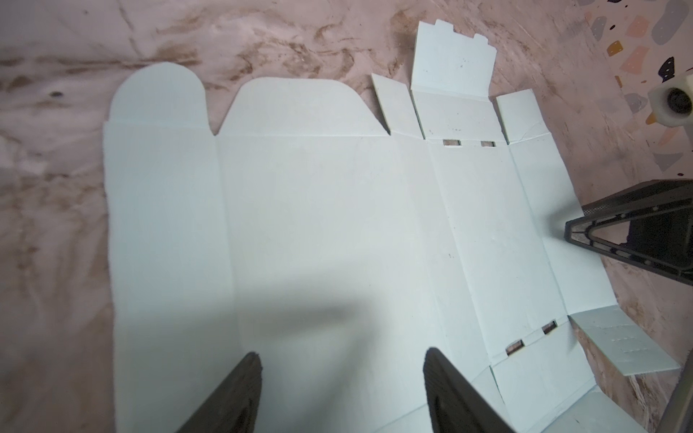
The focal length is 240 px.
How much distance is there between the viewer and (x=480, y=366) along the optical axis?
0.152 m

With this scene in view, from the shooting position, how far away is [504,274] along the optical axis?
0.595 feet

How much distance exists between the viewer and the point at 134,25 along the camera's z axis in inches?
4.56

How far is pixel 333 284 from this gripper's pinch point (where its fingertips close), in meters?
0.039

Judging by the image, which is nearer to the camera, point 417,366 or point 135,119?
point 135,119

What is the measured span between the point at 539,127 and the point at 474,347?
0.234 meters

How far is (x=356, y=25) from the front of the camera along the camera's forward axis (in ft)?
0.594

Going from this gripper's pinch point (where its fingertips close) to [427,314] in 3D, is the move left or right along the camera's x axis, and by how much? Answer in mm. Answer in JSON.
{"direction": "right", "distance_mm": 51}

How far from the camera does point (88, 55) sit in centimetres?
10.5

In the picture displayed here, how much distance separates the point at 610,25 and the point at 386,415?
0.767m

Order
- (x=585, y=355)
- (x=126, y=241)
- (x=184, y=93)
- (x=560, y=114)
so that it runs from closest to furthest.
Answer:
(x=126, y=241)
(x=184, y=93)
(x=585, y=355)
(x=560, y=114)

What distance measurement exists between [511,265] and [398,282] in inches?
4.25

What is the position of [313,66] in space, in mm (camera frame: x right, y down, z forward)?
(-18, -96, 155)

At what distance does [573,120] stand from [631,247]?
0.196 metres

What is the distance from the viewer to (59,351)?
81 millimetres

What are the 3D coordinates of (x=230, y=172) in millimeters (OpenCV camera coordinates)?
(-54, -25, 117)

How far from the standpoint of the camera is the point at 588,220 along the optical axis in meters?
0.189

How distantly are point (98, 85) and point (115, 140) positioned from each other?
0.025m

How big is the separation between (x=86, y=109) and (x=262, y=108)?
0.072 meters

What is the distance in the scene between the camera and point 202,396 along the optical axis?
9.3cm

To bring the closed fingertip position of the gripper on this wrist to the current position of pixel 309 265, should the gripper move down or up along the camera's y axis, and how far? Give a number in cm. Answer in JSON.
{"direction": "up", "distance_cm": 3.3}

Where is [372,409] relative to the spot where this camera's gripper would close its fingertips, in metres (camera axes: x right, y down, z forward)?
(0.015, 0.032, 0.024)

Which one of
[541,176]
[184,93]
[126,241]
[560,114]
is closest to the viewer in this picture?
[126,241]

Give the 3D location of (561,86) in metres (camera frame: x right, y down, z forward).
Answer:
(0.286, -0.172, 0.318)

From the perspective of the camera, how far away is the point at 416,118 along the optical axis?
183mm

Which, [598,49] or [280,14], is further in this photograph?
[598,49]
